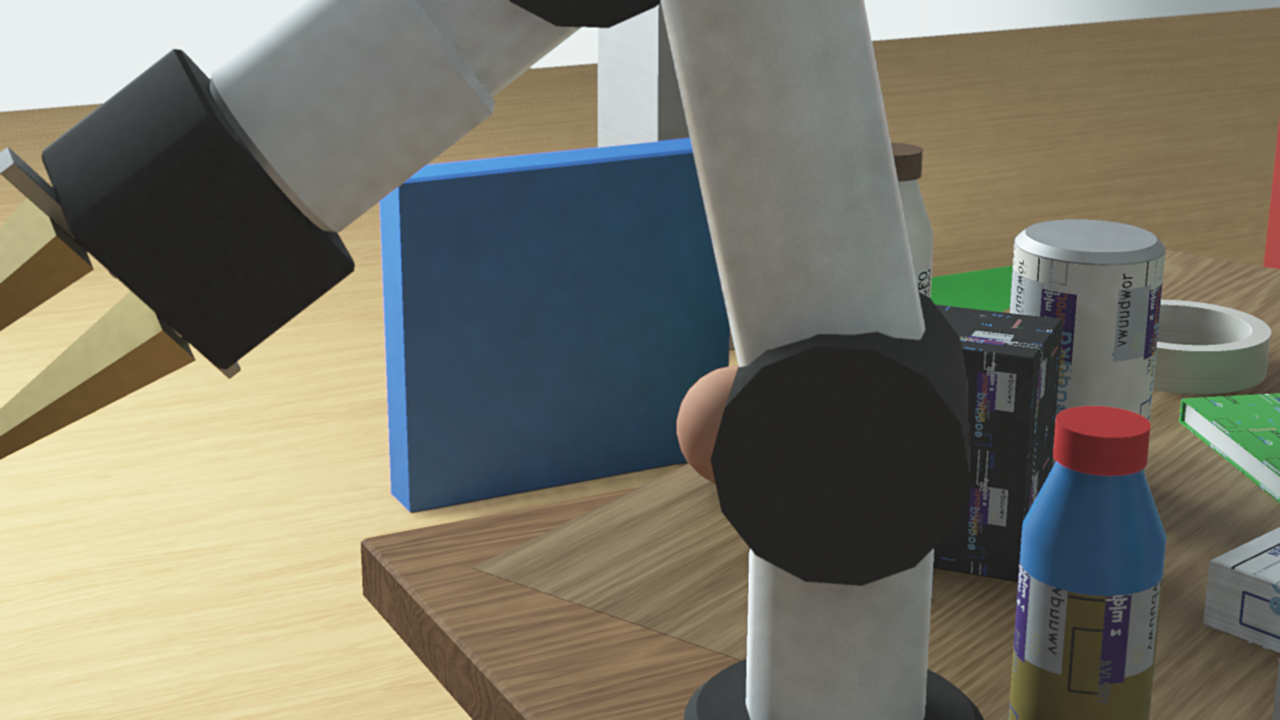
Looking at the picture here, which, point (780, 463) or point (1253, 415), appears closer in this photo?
point (780, 463)

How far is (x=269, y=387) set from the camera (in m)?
2.952

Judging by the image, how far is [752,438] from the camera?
0.573 meters

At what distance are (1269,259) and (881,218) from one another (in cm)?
270.7

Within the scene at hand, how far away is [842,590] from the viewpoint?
1.959ft

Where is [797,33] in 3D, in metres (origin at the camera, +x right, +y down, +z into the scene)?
(0.044, -0.091, 0.549)

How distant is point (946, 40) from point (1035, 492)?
17.834ft

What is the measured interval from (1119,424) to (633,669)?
215 mm

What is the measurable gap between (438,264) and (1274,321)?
4.550 feet

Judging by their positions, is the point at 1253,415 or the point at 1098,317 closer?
the point at 1098,317

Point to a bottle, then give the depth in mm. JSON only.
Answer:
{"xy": [1090, 576], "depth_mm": 629}

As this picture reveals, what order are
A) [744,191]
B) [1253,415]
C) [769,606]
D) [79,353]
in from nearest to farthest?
1. [744,191]
2. [769,606]
3. [79,353]
4. [1253,415]

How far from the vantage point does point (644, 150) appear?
2.518m

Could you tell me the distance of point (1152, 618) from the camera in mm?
642

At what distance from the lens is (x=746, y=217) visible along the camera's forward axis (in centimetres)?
56.9

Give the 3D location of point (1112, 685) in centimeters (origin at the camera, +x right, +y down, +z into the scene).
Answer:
(15.4, 10.6, 64.1)

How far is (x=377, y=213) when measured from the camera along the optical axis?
397.5 cm

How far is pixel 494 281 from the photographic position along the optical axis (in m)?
2.448
